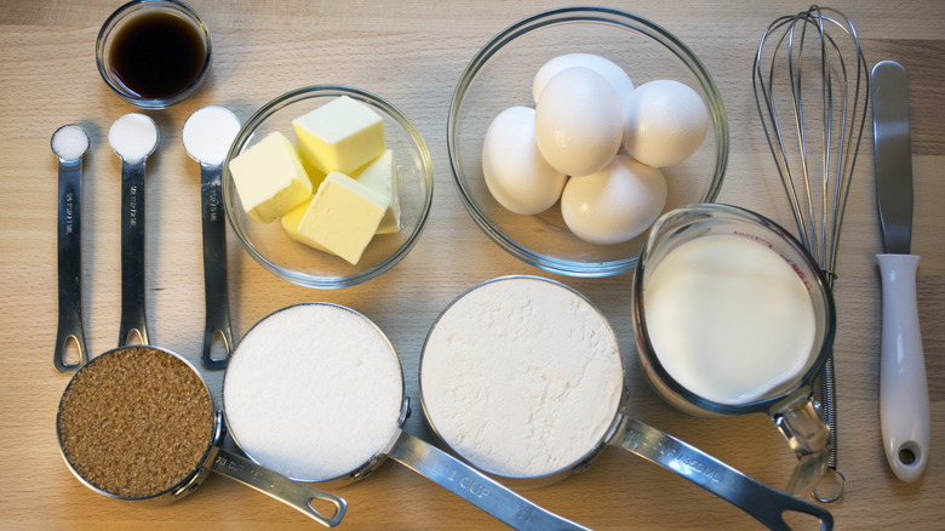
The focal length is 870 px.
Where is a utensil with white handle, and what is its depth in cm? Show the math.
Location: (898, 283)
Edge pixels: (887, 61), (909, 479)
Size in pixels = sqrt((909 - 887)^2 + (479 - 61)^2) = 419 px
True size ≈ 21.7 cm
Distance from the camera = focal length * true size / size in pixels = 870 * 21.7 / 419 = 45.1 cm
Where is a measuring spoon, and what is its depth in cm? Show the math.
Location: (210, 156)
Edge pixels: (210, 108), (217, 367)
Size in pixels = sqrt((217 - 210)^2 + (367 - 108)^2) = 259 px
True size ≈ 13.7 cm
Distance from the camera = focal length * true size / size in pixels = 870 * 13.7 / 259 = 46.0 cm
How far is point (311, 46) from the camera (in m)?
0.479
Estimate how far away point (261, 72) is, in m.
0.477
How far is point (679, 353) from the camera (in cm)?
40.4
